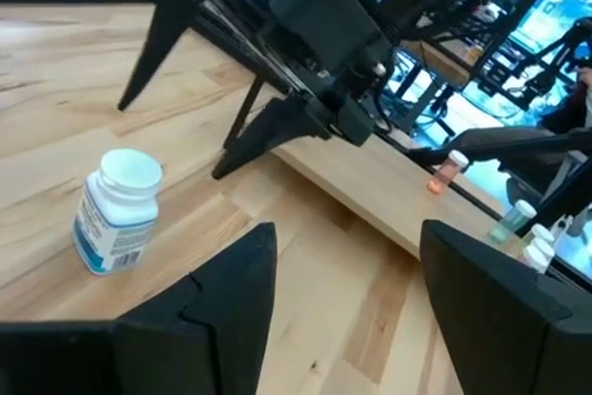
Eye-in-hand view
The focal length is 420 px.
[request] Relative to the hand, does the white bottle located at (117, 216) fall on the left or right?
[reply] Left
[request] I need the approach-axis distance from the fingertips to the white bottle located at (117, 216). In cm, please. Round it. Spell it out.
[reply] Fourteen centimetres
